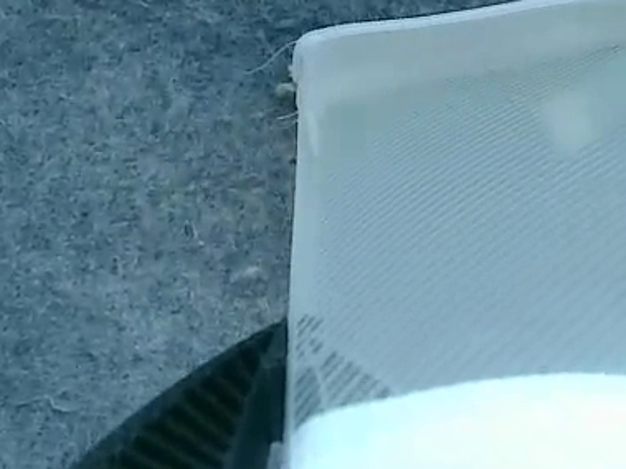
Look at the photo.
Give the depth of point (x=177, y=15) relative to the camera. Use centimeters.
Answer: 26.6cm
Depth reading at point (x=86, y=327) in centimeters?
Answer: 27.7cm
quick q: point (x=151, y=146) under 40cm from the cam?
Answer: Yep
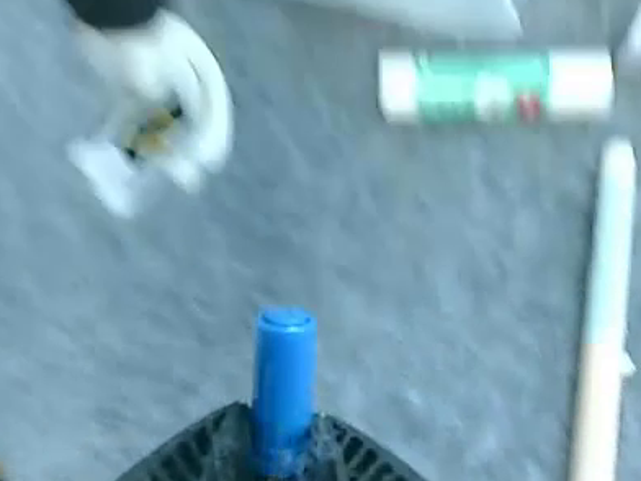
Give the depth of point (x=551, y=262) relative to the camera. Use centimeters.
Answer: 26.0cm
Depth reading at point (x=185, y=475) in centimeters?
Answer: 10.7cm
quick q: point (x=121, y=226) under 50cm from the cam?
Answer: Yep
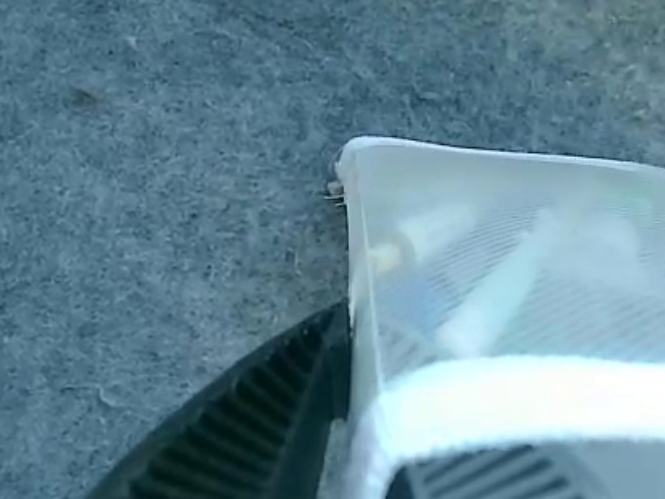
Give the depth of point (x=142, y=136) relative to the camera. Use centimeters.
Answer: 27.8cm
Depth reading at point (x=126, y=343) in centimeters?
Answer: 27.3cm
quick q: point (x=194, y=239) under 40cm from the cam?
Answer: Yep
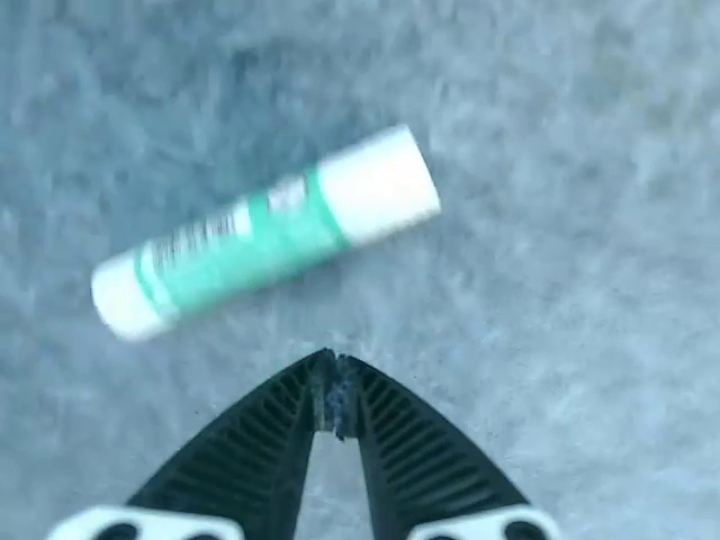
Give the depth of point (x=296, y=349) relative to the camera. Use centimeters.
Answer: 14.2cm
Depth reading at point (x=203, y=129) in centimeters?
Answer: 12.0cm
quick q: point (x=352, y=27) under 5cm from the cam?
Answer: Nope
